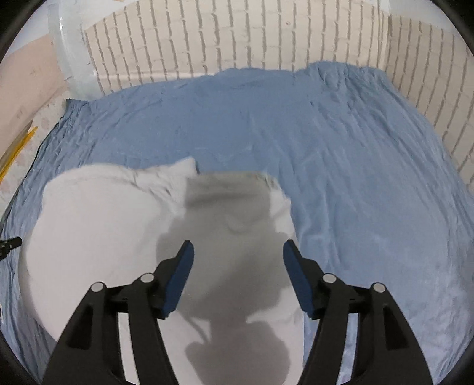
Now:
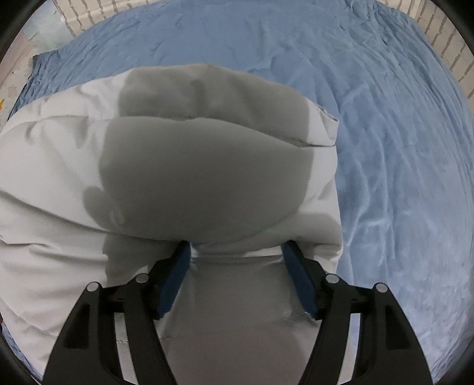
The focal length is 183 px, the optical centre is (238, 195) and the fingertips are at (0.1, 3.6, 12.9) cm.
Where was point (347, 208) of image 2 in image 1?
[294, 229]
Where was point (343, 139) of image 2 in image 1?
[293, 192]
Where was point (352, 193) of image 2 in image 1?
[298, 220]
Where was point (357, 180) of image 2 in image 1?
[300, 213]
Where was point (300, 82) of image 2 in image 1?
[269, 160]
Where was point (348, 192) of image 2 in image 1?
[296, 219]
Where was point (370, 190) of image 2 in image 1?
[311, 218]
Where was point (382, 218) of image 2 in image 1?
[322, 234]
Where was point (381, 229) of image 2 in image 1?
[322, 241]
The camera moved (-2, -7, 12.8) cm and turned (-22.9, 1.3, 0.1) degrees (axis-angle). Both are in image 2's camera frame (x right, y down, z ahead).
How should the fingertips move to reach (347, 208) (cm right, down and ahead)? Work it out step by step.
Same point in image 1: (294, 229)
Lens distortion: too large to triangulate
Depth by eye ≈ 14.8 cm
Right of the camera ≈ 10.2 cm
Down from the camera ≈ 1.2 cm
From the fingertips = (right, down, depth) − fingertips = (10.2, 1.2, 14.8) − (0.1, 3.6, 12.9) = (10.1, -2.4, 1.9) cm
If I closed now, would that point be between the fingertips? no
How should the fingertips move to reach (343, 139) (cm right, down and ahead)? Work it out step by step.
Same point in image 1: (293, 192)
Lens distortion: too large to triangulate
Depth by eye ≈ 16.6 cm
Right of the camera ≈ 11.3 cm
Down from the camera ≈ -6.1 cm
From the fingertips = (right, down, depth) − fingertips = (11.3, -6.1, 16.6) − (0.1, 3.6, 12.9) = (11.2, -9.7, 3.7) cm
If I closed now, would that point be between the fingertips? no
